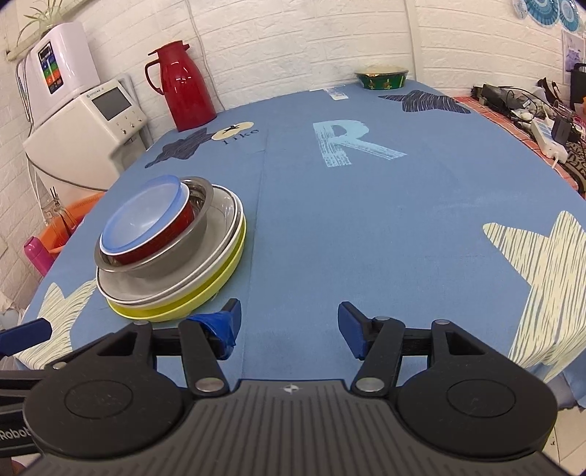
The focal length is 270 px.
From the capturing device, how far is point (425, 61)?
705 millimetres

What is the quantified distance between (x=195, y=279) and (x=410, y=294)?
0.568 ft

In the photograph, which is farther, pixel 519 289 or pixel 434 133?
pixel 434 133

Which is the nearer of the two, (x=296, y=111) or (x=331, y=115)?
(x=331, y=115)

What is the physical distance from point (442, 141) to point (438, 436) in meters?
0.43

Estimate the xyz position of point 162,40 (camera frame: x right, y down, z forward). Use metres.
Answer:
(-0.433, -0.660, 0.657)

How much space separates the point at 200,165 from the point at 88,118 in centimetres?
50.2

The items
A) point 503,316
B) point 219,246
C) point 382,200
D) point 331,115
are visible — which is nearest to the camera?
point 503,316

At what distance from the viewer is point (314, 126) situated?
1.661 feet

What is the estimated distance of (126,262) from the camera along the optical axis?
207mm

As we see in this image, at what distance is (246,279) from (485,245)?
22.6 cm

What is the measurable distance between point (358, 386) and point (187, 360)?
45 mm

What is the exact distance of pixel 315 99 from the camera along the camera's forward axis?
683mm

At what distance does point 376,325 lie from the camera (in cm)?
9.2

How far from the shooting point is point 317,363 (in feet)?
0.56

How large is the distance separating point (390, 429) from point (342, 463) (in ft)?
0.04

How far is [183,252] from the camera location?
0.756 ft

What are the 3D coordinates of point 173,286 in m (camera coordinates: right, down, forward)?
(-0.098, 0.039, 0.208)

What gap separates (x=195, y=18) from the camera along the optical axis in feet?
2.03

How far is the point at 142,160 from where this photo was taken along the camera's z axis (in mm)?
655

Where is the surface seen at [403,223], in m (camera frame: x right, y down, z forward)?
(0.109, -0.014, 0.254)

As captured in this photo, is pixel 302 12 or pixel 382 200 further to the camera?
pixel 302 12

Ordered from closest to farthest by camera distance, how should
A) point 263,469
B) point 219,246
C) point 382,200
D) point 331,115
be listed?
1. point 263,469
2. point 219,246
3. point 382,200
4. point 331,115
